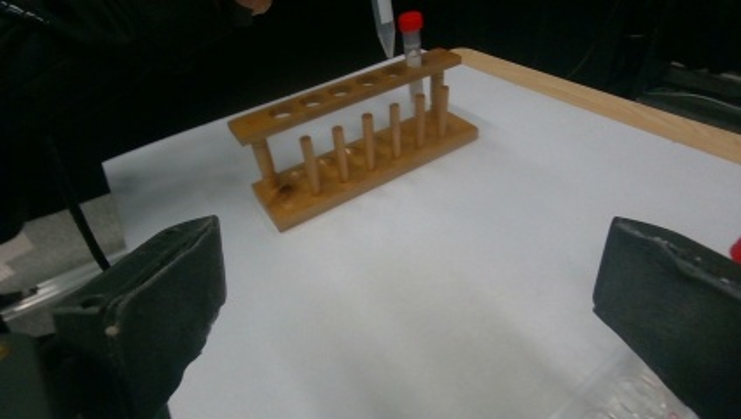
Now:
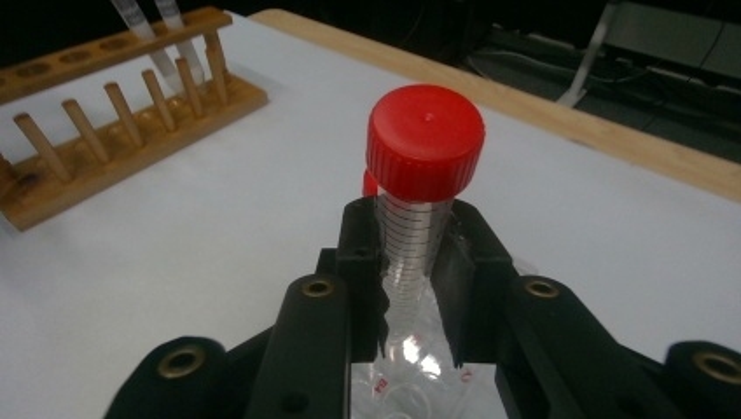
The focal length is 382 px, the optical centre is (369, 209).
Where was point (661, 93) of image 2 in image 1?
out of view
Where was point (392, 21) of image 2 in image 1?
[555, 59]
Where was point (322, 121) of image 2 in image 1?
[535, 161]
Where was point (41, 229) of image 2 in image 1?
[293, 232]
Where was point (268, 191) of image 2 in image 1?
[489, 226]
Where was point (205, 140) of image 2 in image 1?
[421, 169]
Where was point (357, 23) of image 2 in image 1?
[516, 60]
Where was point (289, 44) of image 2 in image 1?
[487, 82]
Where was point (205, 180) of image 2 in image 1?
[426, 207]
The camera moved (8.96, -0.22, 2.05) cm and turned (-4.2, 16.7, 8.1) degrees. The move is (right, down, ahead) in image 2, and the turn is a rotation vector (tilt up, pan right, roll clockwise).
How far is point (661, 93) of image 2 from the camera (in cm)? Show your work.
Same point in image 1: out of view, so can't triangulate
Depth ≈ 165.7 cm
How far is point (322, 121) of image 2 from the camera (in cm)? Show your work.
Same point in image 1: (535, 161)
Lens distortion: small
With the camera's turn undone = (535, 161) rotated by (4.2, -16.7, -8.1) degrees = (406, 123)
Shift in x = 406 - 322 = 84 px
Pixels from centre = 406 - 369 = 37 px
Depth = (focal length · move right - pixels from centre · move ahead) / shift = (382 · 8.96 - 37 · 2.05) / 84 = (3422.72 - 75.85) / 84 = 3346.87 / 84 = 39.8 cm
